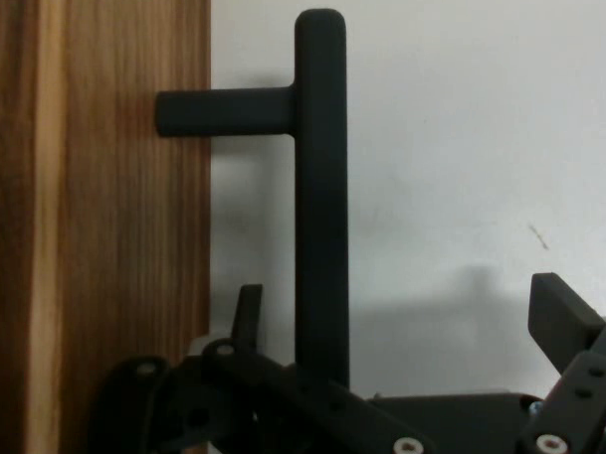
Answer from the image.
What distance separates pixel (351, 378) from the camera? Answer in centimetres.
22.5 centimetres.
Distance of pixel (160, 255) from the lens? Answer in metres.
0.178 metres.
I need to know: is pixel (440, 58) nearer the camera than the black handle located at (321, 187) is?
No.
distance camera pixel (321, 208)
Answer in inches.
6.6 inches.
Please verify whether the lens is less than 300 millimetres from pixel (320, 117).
Yes.
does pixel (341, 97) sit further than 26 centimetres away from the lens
No.
